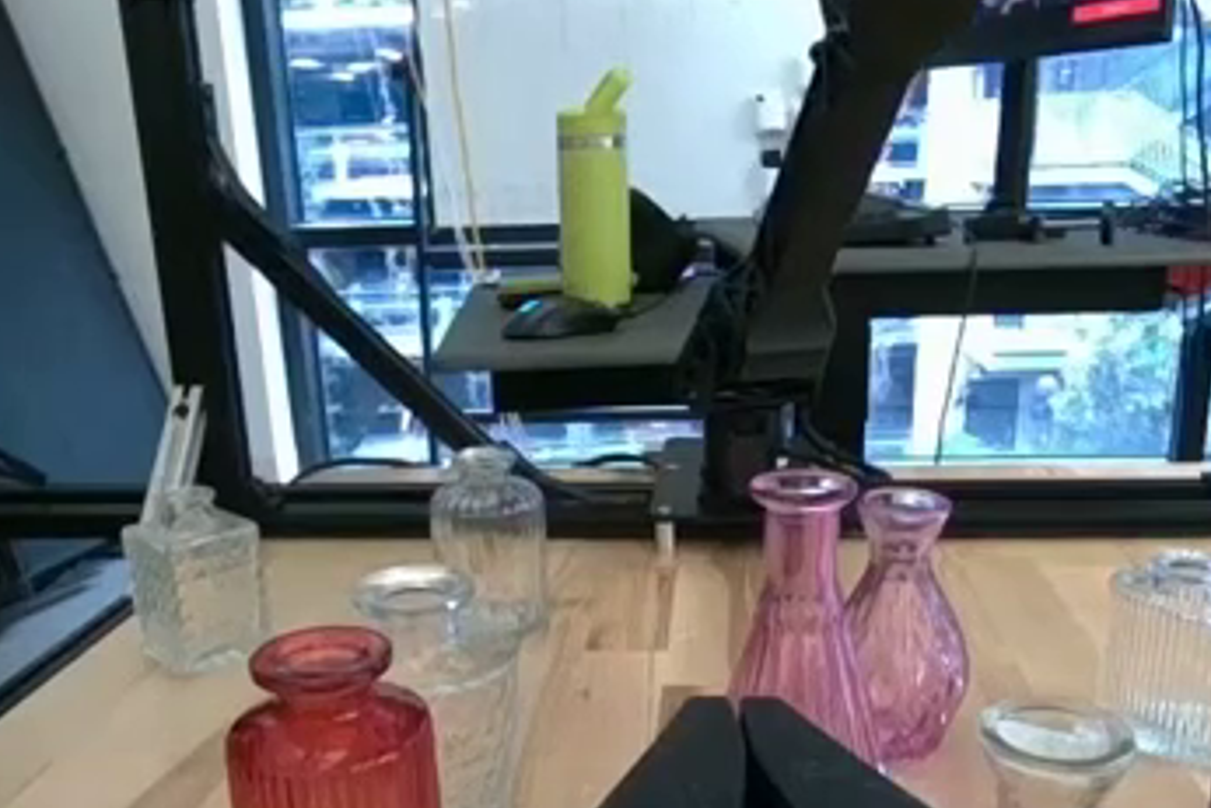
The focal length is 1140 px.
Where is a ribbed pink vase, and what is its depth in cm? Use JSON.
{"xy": [904, 620], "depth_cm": 46.8}
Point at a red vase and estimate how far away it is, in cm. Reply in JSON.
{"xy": [327, 750], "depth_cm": 27.3}
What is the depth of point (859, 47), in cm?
54.2
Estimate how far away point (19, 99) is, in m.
3.112
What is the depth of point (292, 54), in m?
3.424
